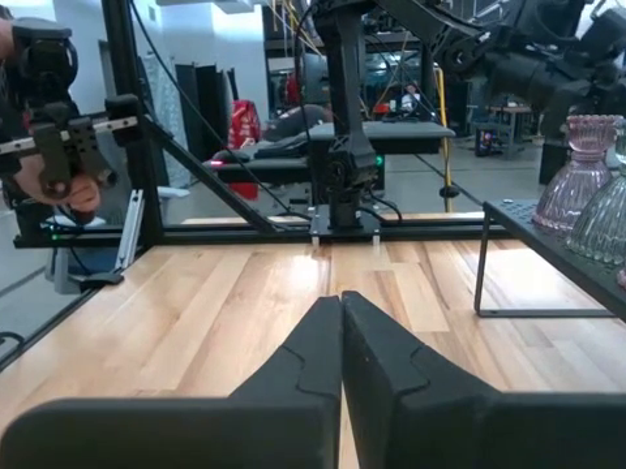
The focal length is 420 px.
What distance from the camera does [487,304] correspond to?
1.722 feet

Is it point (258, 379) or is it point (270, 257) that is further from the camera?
point (270, 257)

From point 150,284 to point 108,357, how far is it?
187 millimetres

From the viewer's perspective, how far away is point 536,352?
427mm

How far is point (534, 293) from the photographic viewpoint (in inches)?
21.55

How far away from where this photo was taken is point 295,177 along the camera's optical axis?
126.0 cm

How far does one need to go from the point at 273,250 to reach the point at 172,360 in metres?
0.334

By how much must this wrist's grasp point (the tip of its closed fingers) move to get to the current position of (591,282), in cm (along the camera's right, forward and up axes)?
(16.7, 16.0, -1.1)

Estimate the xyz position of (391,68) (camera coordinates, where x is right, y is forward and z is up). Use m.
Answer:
(0.564, 3.055, 1.190)

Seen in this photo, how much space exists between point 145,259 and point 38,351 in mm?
281

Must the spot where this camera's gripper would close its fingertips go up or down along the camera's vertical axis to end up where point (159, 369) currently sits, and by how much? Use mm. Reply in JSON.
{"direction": "down", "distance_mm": 116}

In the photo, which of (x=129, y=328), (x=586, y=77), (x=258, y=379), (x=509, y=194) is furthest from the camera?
(x=509, y=194)

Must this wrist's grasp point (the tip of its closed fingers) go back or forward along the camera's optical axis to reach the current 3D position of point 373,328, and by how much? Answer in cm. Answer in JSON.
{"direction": "back", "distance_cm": 2.6}

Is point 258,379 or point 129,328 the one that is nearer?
point 258,379

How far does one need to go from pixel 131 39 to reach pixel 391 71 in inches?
105.43

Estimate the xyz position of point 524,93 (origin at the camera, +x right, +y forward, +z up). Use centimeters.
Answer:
(24.7, 49.9, 16.5)

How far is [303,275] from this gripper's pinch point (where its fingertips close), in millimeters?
523

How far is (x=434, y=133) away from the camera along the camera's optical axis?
1285 mm

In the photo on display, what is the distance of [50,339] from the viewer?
1.578ft

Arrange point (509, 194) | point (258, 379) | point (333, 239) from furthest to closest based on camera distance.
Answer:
point (509, 194) → point (333, 239) → point (258, 379)

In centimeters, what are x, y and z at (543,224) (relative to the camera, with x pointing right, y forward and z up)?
(20.0, 37.3, 0.8)

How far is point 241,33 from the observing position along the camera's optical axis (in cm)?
375.9

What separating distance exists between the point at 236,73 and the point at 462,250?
3.559 m

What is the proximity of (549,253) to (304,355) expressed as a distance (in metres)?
0.309

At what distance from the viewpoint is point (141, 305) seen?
55.4 centimetres

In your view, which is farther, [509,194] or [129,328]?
[509,194]

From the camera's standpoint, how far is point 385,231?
0.776m
